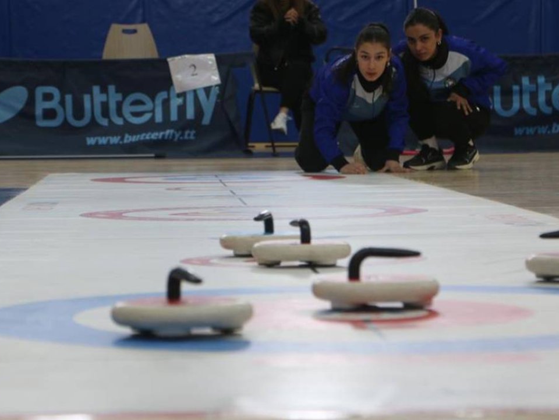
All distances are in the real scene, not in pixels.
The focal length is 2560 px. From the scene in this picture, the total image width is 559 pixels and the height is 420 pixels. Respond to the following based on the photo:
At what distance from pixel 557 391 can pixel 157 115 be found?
58.5ft

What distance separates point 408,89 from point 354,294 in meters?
10.5

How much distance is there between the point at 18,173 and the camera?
15.5 meters

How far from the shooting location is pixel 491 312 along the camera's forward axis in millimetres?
4167

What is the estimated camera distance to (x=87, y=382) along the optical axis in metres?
3.11

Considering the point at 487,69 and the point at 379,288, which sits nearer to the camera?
the point at 379,288

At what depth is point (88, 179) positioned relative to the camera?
13594mm

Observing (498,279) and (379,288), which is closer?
(379,288)

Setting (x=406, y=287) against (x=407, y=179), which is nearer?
(x=406, y=287)

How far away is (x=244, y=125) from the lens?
24.9 meters

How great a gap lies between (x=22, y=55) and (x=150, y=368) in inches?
898

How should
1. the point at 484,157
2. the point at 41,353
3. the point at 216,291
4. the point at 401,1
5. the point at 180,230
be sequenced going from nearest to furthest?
the point at 41,353 → the point at 216,291 → the point at 180,230 → the point at 484,157 → the point at 401,1

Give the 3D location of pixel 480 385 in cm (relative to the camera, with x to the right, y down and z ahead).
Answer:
(24, 21, 304)

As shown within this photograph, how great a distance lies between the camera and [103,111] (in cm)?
2070

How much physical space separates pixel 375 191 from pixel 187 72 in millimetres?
9900

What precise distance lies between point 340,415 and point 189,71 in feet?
59.4

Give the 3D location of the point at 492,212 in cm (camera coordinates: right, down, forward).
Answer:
(71, 1, 857)

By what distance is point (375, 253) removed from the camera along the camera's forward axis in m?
4.03

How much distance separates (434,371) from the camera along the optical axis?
3.22 meters

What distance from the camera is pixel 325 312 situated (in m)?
4.15

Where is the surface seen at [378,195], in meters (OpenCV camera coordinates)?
(0.41, -0.06, 10.54)

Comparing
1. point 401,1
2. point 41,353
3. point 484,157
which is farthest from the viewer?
point 401,1

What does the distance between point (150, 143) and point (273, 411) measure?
1804 centimetres
